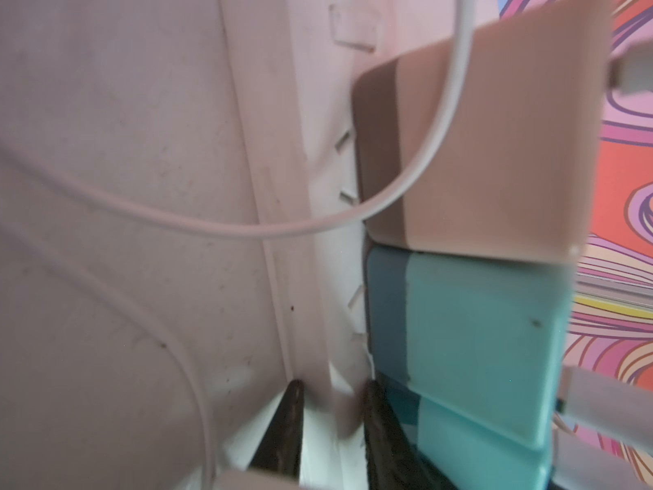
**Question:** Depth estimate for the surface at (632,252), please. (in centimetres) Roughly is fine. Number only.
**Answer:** 44

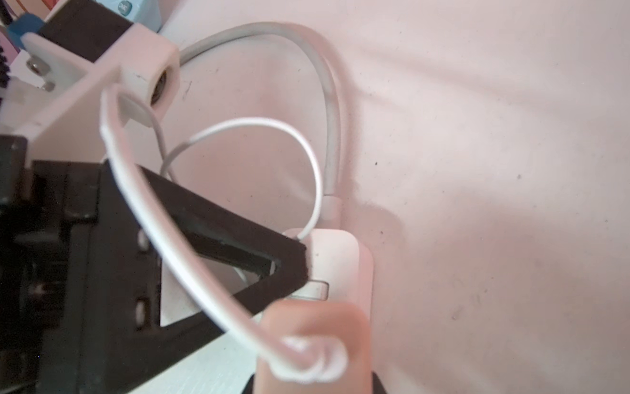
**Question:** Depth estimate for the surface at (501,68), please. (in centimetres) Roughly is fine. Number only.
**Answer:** 16

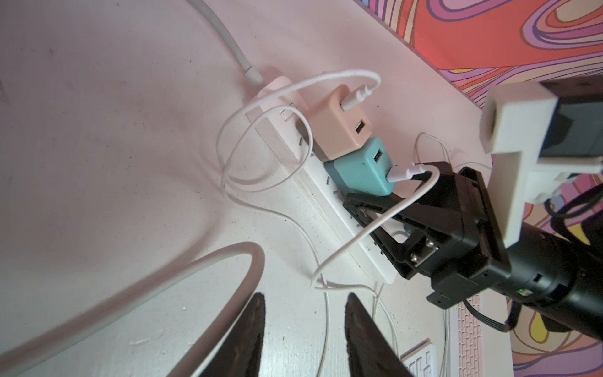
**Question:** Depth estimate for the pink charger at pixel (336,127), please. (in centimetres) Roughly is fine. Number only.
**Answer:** 15

